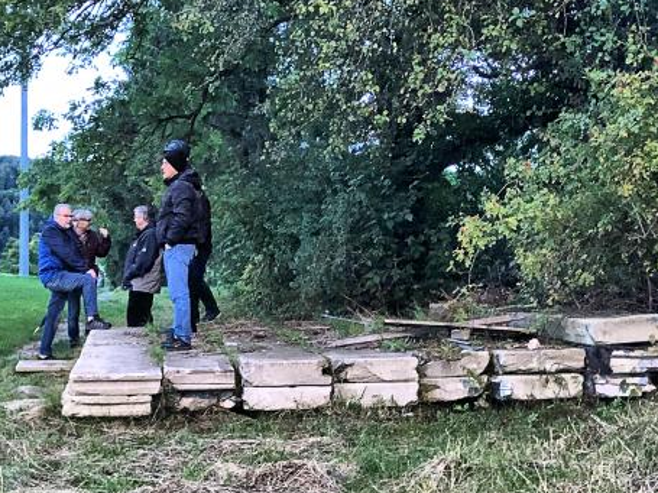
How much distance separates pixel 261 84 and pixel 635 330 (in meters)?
9.49

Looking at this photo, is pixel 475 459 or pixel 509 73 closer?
pixel 475 459

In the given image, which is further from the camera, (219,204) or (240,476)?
(219,204)

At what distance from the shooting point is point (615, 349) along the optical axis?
5721 millimetres

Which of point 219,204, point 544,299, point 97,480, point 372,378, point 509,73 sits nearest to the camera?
point 97,480

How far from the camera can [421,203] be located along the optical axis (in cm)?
946

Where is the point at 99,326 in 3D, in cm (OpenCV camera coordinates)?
(-235, 81, 850)

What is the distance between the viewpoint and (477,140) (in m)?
9.51

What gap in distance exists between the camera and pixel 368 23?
686cm

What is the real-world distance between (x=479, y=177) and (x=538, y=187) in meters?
3.50

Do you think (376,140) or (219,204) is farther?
(219,204)

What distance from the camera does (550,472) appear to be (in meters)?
3.92

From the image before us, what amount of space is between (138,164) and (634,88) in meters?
8.20

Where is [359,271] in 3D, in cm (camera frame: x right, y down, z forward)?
(34, 28, 936)

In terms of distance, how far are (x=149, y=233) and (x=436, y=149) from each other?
3315mm

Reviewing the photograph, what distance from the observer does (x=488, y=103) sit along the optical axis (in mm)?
9091

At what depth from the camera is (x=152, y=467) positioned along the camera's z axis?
14.1 ft

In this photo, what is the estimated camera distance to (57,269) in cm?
852

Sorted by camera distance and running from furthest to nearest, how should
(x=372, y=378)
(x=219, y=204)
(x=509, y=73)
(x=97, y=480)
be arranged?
1. (x=219, y=204)
2. (x=509, y=73)
3. (x=372, y=378)
4. (x=97, y=480)

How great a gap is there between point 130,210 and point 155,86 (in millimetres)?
10420

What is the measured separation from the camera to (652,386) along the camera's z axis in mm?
5710

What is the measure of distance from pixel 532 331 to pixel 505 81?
312 cm

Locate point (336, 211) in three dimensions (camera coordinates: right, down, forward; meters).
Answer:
(0.08, -0.37, 9.02)
